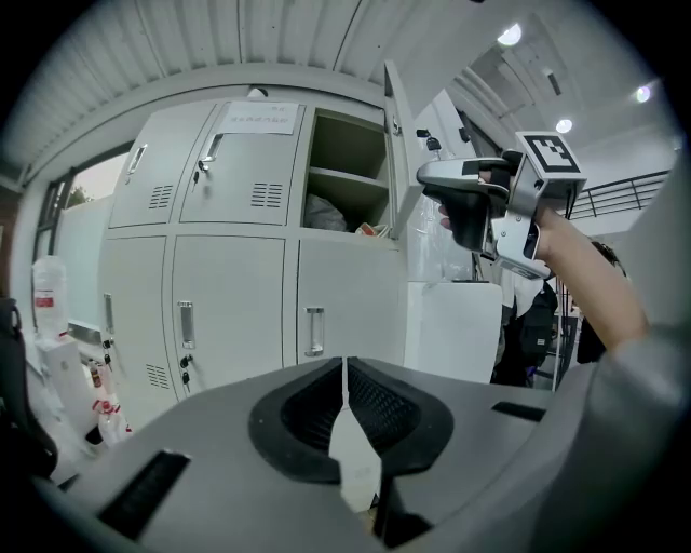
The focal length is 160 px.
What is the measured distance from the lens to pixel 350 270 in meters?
0.39

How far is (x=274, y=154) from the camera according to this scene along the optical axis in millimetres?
337

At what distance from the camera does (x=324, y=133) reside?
1.510ft

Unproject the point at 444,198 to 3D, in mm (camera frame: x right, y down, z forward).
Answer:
(134, -107, 186)

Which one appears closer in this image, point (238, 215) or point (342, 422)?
point (238, 215)

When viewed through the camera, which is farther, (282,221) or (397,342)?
(397,342)

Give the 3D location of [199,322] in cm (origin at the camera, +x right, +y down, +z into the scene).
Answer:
(-31.7, 9.7, 28.1)

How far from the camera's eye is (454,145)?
1.24 m

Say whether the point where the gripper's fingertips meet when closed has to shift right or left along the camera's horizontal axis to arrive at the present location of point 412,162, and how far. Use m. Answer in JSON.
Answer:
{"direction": "right", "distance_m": 0.086}

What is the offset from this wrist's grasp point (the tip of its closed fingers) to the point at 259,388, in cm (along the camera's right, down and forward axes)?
(-5.0, 0.2, -4.3)

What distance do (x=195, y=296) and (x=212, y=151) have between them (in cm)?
36.5

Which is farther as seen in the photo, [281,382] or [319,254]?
[319,254]

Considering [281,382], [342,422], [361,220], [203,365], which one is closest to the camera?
[281,382]

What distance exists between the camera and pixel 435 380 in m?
0.07

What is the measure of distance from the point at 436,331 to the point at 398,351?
117 millimetres

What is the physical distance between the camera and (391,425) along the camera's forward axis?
0.06 meters

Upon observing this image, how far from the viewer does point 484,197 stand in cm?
14.2

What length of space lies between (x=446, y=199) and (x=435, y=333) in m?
0.35

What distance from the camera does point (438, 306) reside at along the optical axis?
1.309 feet

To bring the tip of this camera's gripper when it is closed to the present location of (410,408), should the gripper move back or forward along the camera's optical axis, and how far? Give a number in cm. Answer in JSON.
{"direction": "back", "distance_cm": 5.4}

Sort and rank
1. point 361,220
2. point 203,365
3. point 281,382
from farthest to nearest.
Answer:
point 361,220
point 203,365
point 281,382

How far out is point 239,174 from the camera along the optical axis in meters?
0.31

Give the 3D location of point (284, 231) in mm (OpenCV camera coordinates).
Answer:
(-133, -103, 343)

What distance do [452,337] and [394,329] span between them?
192 mm

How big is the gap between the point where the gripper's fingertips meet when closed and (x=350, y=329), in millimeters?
280

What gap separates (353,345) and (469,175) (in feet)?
1.27

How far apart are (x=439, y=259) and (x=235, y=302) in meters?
0.66
